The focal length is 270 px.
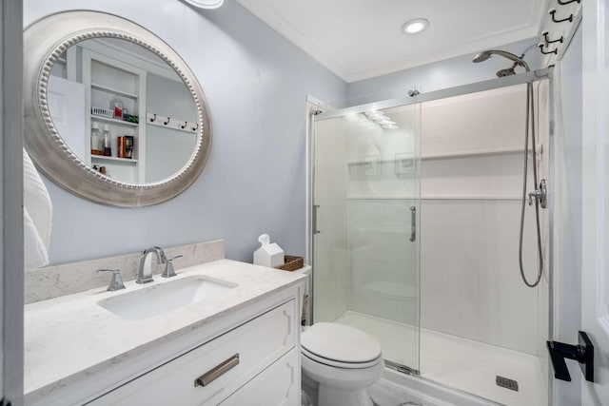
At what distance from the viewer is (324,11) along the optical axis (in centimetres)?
178

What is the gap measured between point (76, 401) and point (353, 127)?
2.18 metres

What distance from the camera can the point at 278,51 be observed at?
189 cm

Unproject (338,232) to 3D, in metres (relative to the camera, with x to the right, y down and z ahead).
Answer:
(0.30, 0.26, 2.42)

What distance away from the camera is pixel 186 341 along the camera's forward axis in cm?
72

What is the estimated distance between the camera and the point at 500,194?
212 cm

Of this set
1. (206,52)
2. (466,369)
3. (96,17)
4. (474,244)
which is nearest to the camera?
(96,17)

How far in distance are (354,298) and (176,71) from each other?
6.94ft

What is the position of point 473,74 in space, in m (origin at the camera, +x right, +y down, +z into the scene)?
(1.35, -1.03, 2.18)

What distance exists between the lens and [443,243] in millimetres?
2326

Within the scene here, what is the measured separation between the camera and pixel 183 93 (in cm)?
130

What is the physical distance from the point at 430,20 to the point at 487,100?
31.3 inches

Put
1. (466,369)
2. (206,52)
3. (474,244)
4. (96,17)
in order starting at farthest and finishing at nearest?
(474,244)
(466,369)
(206,52)
(96,17)

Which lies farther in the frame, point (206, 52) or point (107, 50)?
point (206, 52)

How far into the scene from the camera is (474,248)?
221 cm

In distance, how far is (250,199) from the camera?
1.69m

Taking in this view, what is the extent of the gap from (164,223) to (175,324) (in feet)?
2.14

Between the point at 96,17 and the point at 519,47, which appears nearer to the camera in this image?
the point at 96,17

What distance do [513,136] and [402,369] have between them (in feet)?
6.19

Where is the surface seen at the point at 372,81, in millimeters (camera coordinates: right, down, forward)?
(653, -1170, 2617)

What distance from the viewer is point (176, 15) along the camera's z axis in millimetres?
1280

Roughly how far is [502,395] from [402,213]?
1230mm

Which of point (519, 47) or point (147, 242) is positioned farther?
point (519, 47)
